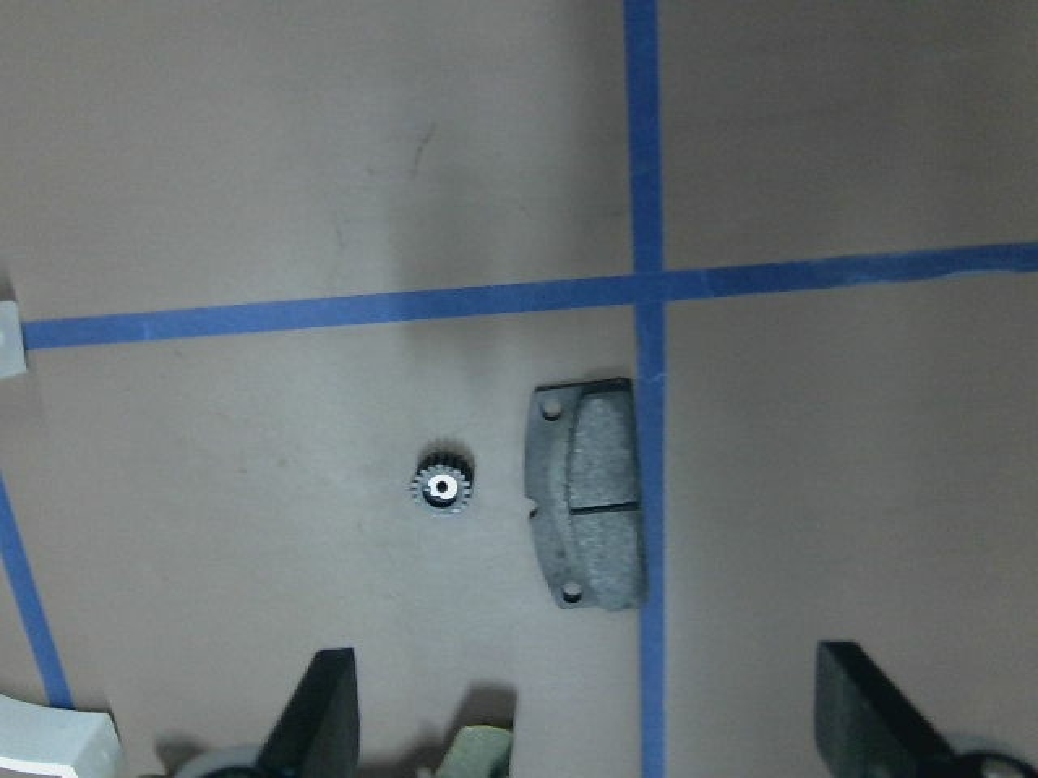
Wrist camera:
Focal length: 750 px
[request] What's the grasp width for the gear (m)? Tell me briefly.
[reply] The breadth of the gear is about 0.021 m.
